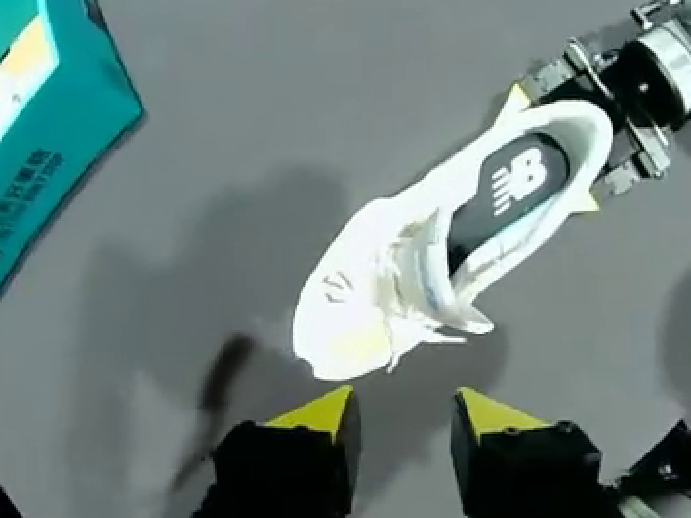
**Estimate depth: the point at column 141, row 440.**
about 39 centimeters

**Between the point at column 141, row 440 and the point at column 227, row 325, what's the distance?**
about 19 centimeters

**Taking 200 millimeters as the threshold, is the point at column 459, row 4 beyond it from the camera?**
yes

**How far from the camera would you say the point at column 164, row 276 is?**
about 38 centimeters

